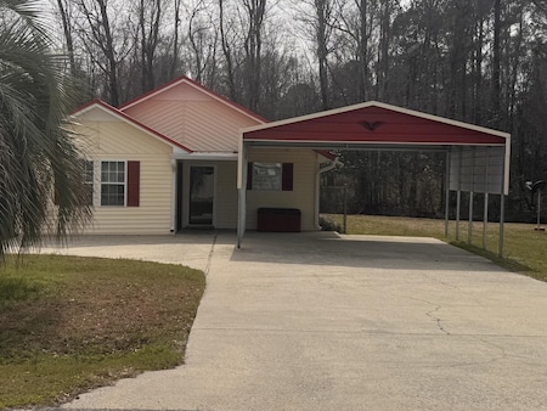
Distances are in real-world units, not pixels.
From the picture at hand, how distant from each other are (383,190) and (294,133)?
21.3 metres

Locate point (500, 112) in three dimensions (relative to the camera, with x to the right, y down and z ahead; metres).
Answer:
(12.83, -5.29, 36.64)

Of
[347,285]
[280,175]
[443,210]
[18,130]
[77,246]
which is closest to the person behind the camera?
[18,130]

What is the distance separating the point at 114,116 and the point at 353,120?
6690 mm

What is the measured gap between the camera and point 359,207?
34.3m

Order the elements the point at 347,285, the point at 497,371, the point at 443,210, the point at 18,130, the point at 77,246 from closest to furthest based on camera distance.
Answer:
the point at 497,371
the point at 18,130
the point at 347,285
the point at 77,246
the point at 443,210

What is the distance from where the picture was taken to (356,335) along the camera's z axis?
7.34 metres

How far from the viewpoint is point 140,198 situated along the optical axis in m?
17.6

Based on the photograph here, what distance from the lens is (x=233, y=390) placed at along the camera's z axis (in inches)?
208

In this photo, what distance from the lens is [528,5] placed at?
3663 centimetres

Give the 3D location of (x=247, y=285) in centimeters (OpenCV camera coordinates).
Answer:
(-43, 130, 1039)

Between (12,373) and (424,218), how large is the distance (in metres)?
28.1

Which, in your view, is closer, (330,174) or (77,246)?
(77,246)

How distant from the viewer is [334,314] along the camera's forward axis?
8413mm

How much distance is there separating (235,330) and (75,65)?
172 inches

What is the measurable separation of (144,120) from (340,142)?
8.00m

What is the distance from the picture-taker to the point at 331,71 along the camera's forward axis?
38.3 meters

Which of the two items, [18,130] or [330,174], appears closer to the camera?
[18,130]

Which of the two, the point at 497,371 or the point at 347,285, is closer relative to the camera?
the point at 497,371

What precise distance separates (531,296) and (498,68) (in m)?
29.0

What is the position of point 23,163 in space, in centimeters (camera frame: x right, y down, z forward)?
(-299, -50, 742)

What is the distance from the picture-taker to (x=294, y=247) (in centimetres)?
1597

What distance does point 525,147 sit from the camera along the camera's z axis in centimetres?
3708
